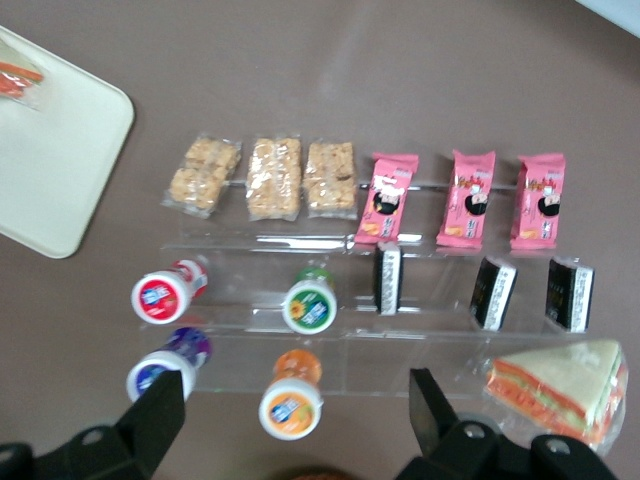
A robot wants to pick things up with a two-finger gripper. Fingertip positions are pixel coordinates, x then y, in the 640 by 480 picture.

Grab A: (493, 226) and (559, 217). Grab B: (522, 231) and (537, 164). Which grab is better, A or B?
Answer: A

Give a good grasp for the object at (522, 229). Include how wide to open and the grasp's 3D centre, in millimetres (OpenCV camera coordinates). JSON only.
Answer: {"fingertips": [[497, 194], [562, 202]], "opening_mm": 90, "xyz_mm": [275, -57, 513]}

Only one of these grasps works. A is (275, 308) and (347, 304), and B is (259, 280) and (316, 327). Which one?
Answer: A

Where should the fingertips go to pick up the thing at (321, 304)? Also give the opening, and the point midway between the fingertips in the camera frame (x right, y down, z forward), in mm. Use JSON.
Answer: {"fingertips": [[277, 295], [344, 305]], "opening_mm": 76, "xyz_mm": [-15, 67, 433]}

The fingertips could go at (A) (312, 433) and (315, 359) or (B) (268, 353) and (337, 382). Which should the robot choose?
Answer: A

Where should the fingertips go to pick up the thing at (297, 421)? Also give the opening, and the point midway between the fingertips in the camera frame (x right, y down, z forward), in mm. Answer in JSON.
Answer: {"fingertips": [[254, 389], [331, 403]], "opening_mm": 77, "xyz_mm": [-31, 154, 380]}

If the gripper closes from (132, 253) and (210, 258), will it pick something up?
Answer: No

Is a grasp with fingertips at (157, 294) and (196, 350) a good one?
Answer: No

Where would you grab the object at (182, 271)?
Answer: [[148, 263], [190, 319]]

